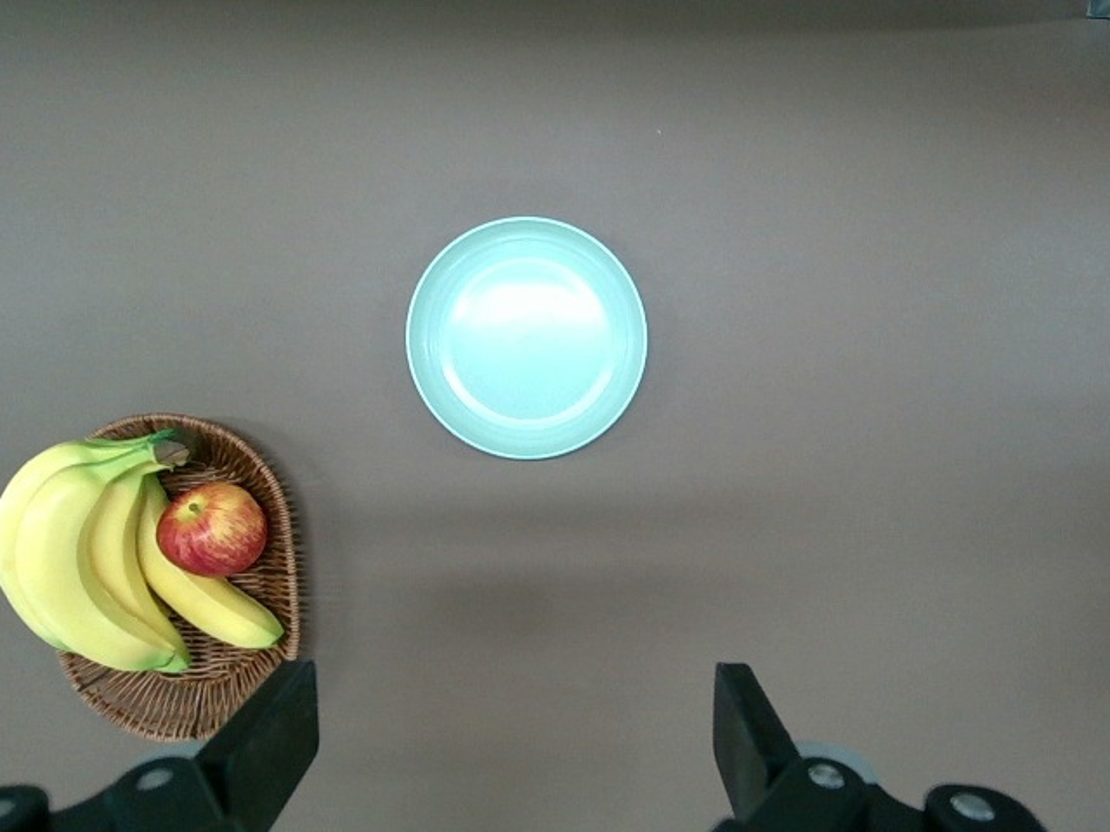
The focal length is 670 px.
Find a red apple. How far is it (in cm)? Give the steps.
Position in the image: (214, 524)
Opposite edges: (211, 482), (211, 576)
Apparent size = 576 - 482 = 94 px
Physical size: about 7.4 cm
Distance = focal length * physical size / apparent size = 670 * 7.4 / 94 = 52.7 cm
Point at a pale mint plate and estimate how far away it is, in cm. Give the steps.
Position in the image: (526, 333)
Opposite edges: (526, 217), (526, 458)
Apparent size = 458 - 217 = 241 px
Physical size: about 20.0 cm
Distance = focal length * physical size / apparent size = 670 * 20.0 / 241 = 55.6 cm
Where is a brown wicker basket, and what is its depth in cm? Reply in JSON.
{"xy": [156, 706], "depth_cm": 58.0}
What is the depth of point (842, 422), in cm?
58.7
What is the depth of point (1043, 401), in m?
0.59
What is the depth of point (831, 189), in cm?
57.2
